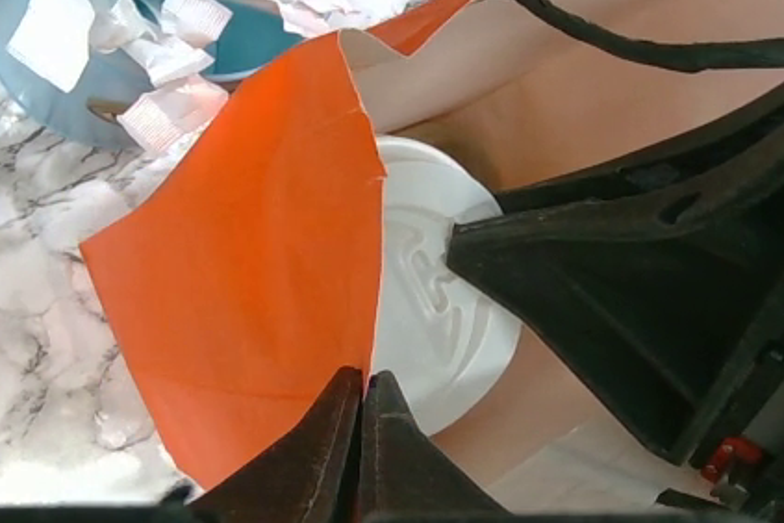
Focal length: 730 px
[INFO] the white lid at (447,340) left or right of hand: Right.
